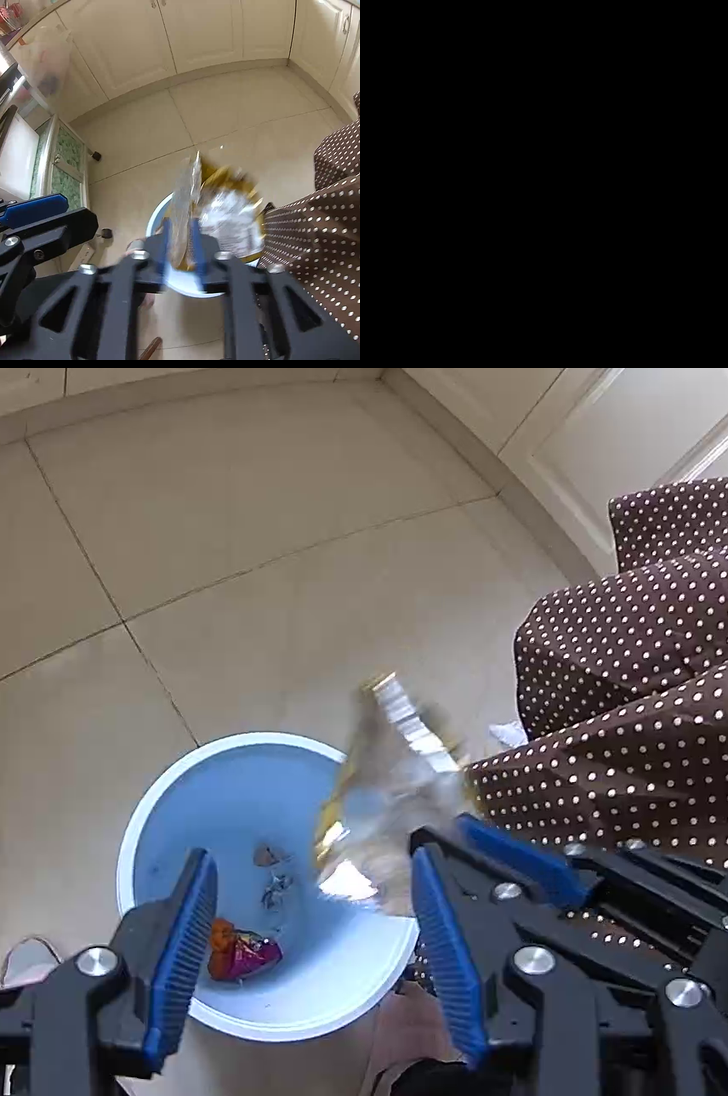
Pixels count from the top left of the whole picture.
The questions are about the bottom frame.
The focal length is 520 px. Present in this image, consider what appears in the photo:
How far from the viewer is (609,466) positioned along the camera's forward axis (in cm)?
93.6

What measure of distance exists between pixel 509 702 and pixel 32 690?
78.5 cm

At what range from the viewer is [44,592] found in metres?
0.643

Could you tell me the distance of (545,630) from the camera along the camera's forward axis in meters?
0.420

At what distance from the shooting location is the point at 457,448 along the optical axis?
46.81 inches

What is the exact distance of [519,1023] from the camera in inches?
2.63

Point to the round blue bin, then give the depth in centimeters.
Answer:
(170,816), 40.3 centimeters

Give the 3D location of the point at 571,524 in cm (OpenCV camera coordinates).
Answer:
(49.3, -47.6, 108.5)

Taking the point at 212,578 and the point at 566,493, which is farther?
the point at 566,493

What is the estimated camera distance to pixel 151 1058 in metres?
0.060

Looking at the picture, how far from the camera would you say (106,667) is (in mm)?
649

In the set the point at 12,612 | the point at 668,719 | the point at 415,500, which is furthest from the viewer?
the point at 415,500

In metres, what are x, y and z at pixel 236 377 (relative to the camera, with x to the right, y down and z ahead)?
(-0.258, -0.775, 0.928)

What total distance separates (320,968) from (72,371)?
3.274 feet

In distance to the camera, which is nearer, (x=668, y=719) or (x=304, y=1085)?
(x=668, y=719)

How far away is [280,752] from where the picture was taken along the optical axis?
17.07 inches

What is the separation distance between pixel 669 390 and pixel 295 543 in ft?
2.704

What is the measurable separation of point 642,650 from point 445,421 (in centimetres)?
111.4
